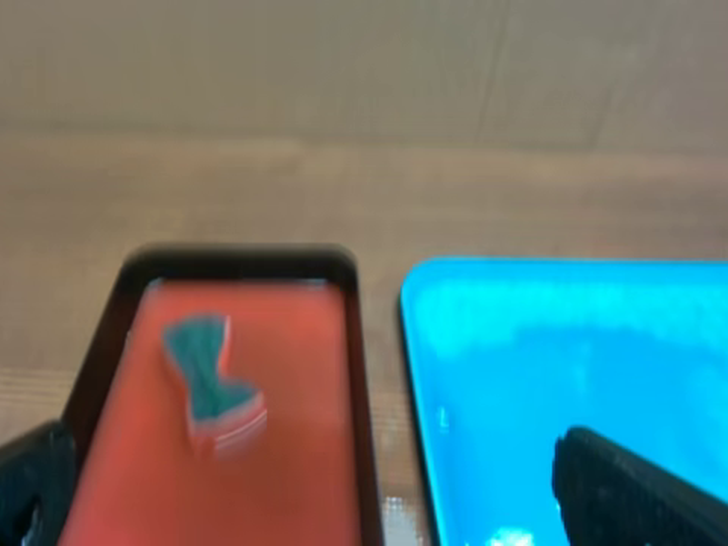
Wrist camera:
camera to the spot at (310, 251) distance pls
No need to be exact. roughly 41 cm
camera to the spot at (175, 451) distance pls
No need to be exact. roughly 30 cm
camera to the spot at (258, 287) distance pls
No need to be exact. roughly 42 cm
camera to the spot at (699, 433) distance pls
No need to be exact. roughly 35 cm
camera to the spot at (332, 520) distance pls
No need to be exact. roughly 28 cm
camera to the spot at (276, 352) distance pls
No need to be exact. roughly 37 cm
